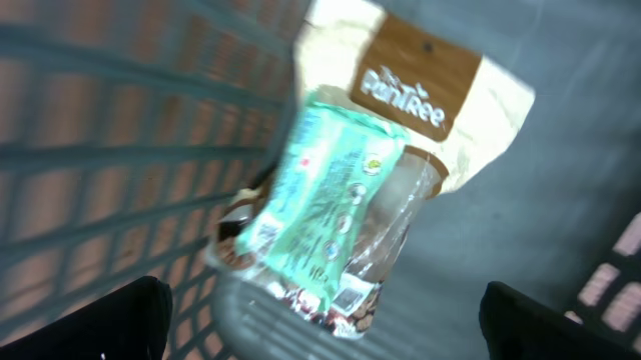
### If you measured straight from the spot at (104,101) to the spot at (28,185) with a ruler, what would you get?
approx. 3.8 centimeters

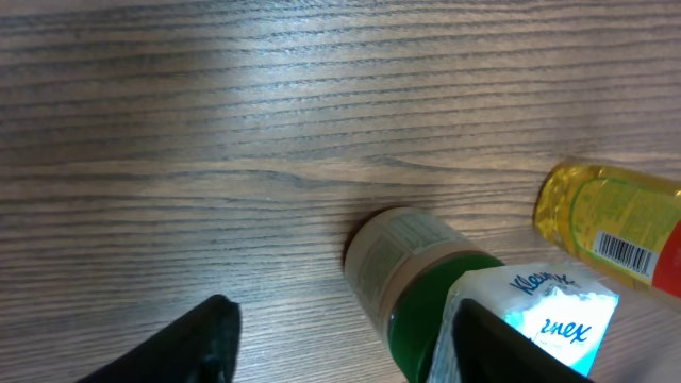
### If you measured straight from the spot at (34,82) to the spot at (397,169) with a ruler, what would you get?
approx. 16.5 centimeters

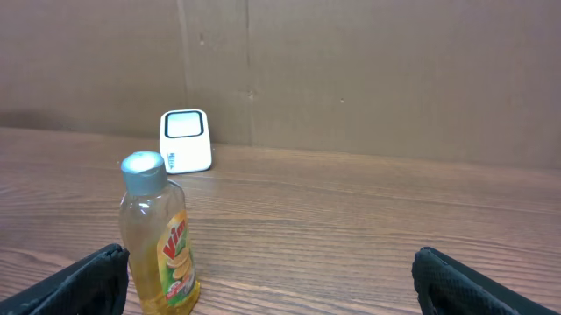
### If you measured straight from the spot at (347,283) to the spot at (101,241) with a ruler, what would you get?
approx. 31.1 centimeters

